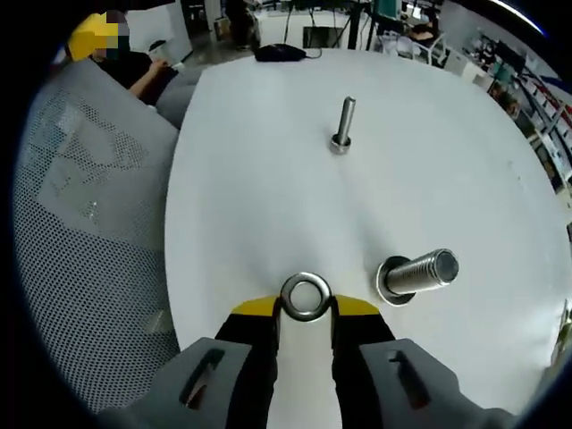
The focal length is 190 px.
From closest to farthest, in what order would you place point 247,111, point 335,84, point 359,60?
point 247,111, point 335,84, point 359,60

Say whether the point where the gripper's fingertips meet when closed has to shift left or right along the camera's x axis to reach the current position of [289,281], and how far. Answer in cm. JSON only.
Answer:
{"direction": "left", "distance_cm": 1.9}

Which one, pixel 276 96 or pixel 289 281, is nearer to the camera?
pixel 289 281

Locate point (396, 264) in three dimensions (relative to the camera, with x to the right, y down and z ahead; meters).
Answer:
(0.068, 0.036, 0.118)

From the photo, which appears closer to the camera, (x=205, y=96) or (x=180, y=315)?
(x=180, y=315)

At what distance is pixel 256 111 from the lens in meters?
0.21

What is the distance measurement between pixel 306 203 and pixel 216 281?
0.314ft

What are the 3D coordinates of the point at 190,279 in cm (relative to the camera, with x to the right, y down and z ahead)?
(-8.8, 5.3, 12.8)

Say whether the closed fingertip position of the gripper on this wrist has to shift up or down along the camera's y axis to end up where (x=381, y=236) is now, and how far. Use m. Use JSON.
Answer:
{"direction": "up", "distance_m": 0.037}

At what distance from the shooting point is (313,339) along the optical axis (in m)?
0.11

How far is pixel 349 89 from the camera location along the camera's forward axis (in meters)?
0.24

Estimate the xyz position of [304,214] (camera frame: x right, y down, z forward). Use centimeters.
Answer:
(0.4, 0.0, 15.1)

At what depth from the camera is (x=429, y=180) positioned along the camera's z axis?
16.5 cm

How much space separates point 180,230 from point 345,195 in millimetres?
151

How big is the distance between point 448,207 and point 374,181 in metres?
0.09

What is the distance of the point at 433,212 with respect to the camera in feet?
0.49

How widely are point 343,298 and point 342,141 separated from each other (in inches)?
5.35

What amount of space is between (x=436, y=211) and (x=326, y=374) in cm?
17.2

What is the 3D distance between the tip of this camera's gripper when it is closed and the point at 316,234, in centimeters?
4.2

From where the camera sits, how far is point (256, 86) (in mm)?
248

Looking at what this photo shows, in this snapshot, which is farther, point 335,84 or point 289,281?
point 335,84

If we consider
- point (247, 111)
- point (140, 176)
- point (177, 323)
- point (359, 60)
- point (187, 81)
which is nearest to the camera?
point (177, 323)

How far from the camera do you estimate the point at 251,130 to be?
7.74 inches

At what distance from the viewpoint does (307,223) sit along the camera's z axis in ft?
0.48

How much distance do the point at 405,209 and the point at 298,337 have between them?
137 mm

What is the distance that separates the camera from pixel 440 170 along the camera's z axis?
172 millimetres

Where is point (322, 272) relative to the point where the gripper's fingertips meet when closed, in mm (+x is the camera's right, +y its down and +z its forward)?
(5, -13, 4)
